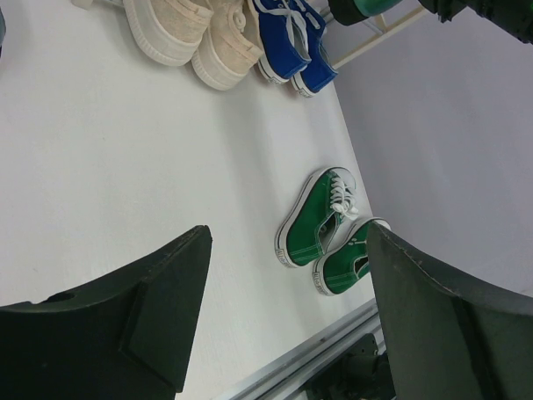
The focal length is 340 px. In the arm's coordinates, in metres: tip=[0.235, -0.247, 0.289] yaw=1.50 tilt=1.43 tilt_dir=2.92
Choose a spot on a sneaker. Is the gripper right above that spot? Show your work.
Sneaker: pixel (325, 204)
Where the gripper would land: (78, 304)
Error right in the picture ~ 0.311 m
Error up in the picture ~ 0.194 m
Picture right, in the arm's axes = (cos(yaw), sin(yaw)) = (cos(1.50), sin(1.50)) = (0.071, 0.997)
Picture up, in the arm's axes = (-sin(yaw), cos(yaw)) = (-0.997, 0.071)
Move = error right * picture right + error up * picture up = 0.311 * (0.071, 0.997) + 0.194 * (-0.997, 0.071) = (-0.171, 0.324) m
Goal = tip + move = (0.235, -0.247) + (-0.171, 0.324) = (0.064, 0.077) m
Distance to move = sqrt((-0.171)**2 + 0.324**2) = 0.366 m
Lined up (within 0.02 m)? 0.366 >= 0.02, so no
